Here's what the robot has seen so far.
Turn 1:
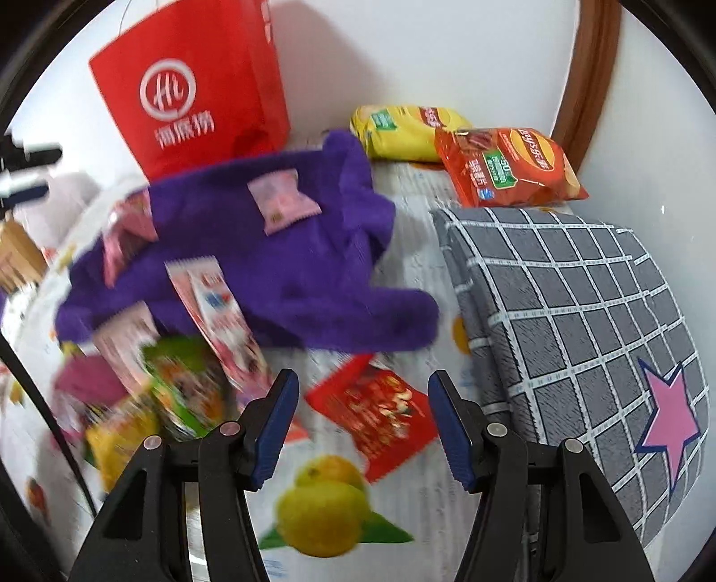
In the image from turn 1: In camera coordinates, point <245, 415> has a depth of 80 millimetres.
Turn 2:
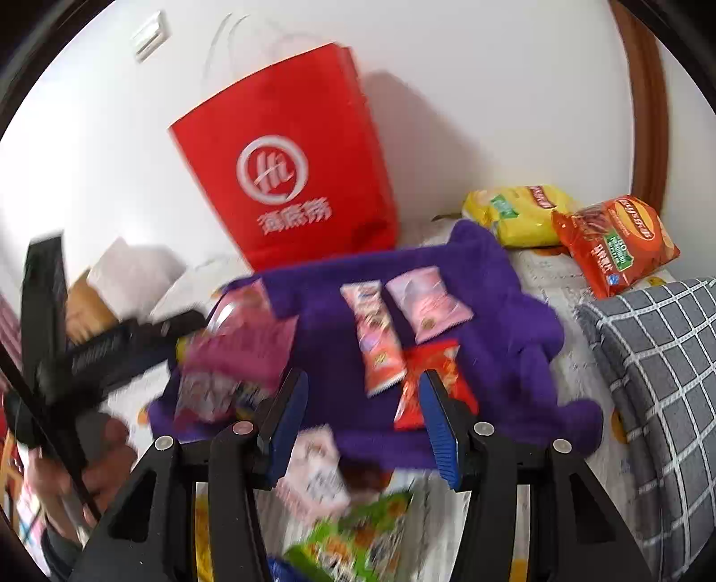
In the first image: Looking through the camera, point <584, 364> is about 133 millimetres away.
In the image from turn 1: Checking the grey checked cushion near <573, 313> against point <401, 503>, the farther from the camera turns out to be the grey checked cushion near <573, 313>.
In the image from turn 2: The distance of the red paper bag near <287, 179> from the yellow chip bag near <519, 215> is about 272 millimetres.
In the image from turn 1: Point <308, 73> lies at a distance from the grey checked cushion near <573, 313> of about 438 millimetres.
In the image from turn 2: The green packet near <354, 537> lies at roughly 96 millimetres from the camera.
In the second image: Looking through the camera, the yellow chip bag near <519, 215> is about 274 millimetres away.
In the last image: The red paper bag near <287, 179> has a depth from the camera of 280 millimetres.
